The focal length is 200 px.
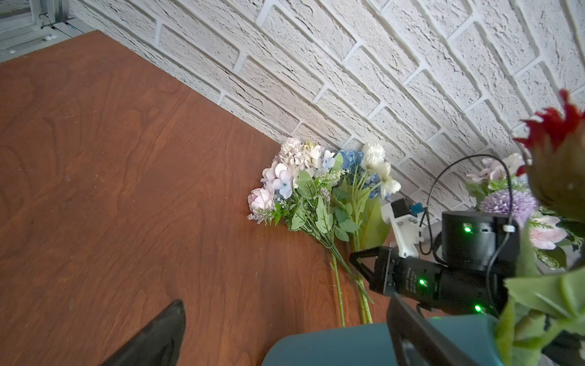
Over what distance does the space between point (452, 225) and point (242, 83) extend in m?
0.439

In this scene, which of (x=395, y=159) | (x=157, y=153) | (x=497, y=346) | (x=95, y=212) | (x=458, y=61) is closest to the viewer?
(x=497, y=346)

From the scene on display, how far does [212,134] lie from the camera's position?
386mm

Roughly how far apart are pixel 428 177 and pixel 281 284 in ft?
1.815

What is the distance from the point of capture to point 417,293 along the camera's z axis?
301 mm

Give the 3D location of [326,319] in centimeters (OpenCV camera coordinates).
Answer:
(5.9, 18.6, 31.3)

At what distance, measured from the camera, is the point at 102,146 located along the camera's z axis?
260 mm

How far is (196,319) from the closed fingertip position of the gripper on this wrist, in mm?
178

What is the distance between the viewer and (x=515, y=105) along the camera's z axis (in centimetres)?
45.9

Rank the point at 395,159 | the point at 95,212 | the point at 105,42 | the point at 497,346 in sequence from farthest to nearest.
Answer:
1. the point at 395,159
2. the point at 105,42
3. the point at 95,212
4. the point at 497,346

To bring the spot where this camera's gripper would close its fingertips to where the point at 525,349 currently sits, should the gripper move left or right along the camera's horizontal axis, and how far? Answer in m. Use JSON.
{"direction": "right", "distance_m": 0.117}

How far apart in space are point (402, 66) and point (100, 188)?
1.754 ft

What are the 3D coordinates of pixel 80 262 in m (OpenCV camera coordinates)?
(-0.195, 0.065, 0.192)

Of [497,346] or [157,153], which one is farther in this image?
[157,153]

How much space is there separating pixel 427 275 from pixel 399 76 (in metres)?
0.362

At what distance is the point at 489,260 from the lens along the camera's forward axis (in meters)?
0.246

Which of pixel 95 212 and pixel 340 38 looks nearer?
pixel 95 212

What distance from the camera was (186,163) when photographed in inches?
12.55

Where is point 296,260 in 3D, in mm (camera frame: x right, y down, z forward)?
(14, 112, 342)

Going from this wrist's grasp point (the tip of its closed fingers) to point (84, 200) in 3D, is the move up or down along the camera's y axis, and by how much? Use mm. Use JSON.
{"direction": "up", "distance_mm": 39}

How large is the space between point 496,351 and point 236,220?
11.17 inches

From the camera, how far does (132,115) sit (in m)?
0.309

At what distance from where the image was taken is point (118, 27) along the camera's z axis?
0.376 m

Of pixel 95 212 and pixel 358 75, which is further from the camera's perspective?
pixel 358 75

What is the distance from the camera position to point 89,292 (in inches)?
7.29

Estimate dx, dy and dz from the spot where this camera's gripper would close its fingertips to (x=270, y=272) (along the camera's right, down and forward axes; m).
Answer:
(-0.026, 0.064, 0.206)

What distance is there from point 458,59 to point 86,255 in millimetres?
642
